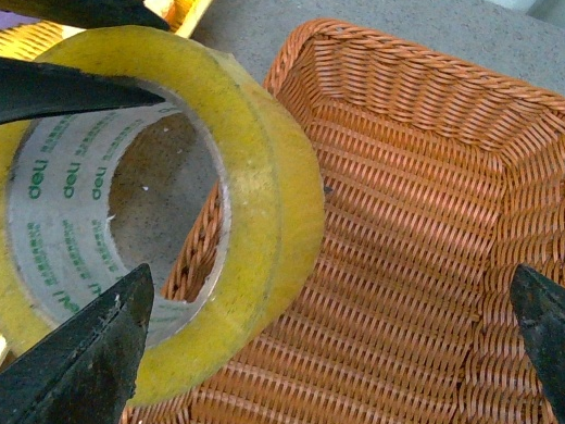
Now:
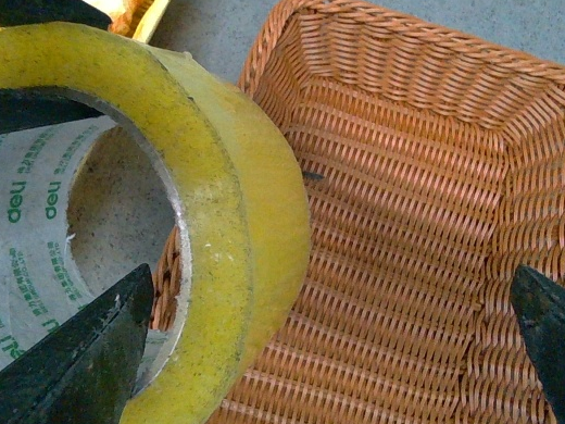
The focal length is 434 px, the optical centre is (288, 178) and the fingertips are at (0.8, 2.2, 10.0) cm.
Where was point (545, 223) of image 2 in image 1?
[540, 238]
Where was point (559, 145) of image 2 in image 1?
[553, 166]
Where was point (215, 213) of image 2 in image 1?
[252, 177]
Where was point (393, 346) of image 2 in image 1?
[394, 352]
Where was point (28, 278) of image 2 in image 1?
[77, 247]
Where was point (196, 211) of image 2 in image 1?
[236, 175]
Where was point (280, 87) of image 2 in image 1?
[295, 105]
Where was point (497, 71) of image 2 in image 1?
[495, 96]
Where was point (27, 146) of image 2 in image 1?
[86, 131]
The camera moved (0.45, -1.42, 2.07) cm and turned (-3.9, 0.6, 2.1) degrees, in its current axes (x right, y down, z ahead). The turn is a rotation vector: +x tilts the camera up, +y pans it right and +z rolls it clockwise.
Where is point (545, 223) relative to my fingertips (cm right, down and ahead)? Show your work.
Same point in image 1: (540, 238)
Lens distortion: small
Corrected for the turn = (540, 238) rotated by (3.9, -0.6, -2.1) degrees = (534, 199)
Parallax in y = 199 - 223 = -24 px
Pixels from centre = 199 - 178 = 21 px
Depth = (focal length * move down - pixels from centre * move ahead) / parallax = (434 * (-1.42) - 21 * 2.07) / (-24) = (-616.28 - 43.47) / (-24) = -659.75 / (-24) = 27.5 cm
Right of the camera: about 16.5 cm
Down from the camera: about 2.9 cm
Offset = (right, down, depth) - fingertips = (16.5, 2.9, 27.5) - (0.8, 2.2, 10.0) = (15.7, 0.7, 17.5) cm
If I closed now, would that point be between the fingertips? no
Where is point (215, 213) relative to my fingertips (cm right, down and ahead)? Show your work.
Same point in image 1: (252, 177)
Lens distortion: small
Corrected for the turn = (252, 177) rotated by (3.9, -0.6, -2.1) degrees = (247, 149)
Parallax in y = 149 - 213 = -64 px
Pixels from centre = 149 - 178 = -29 px
Depth = (focal length * move down - pixels from centre * move ahead) / parallax = (434 * (-1.42) - (-29) * 2.07) / (-64) = (-616.28 - (-60.03)) / (-64) = -556.25 / (-64) = 8.7 cm
Right of the camera = (x - centre x) * depth / focal length = (215 - 288) * 8.7 / 434 = -1.5 cm
Down from the camera = (y - centre y) * depth / focal length = (213 - 178) * 8.7 / 434 = 0.7 cm
Offset = (right, down, depth) - fingertips = (-1.5, 0.7, 8.7) - (0.8, 2.2, 10.0) = (-2.3, -1.5, -1.3) cm
If I closed now, would that point be between the fingertips? no
